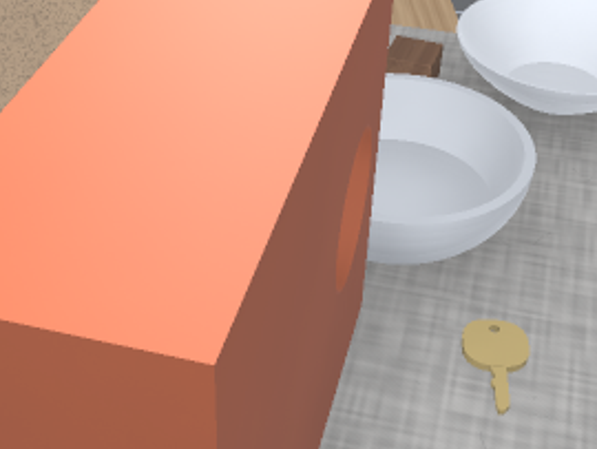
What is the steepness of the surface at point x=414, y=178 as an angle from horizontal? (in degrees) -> 0 deg
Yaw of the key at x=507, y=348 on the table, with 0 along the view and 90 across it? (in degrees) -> 3 deg
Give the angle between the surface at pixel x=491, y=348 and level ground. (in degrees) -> 0 deg
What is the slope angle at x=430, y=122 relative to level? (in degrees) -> 65 deg
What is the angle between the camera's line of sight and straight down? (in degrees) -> 51 deg
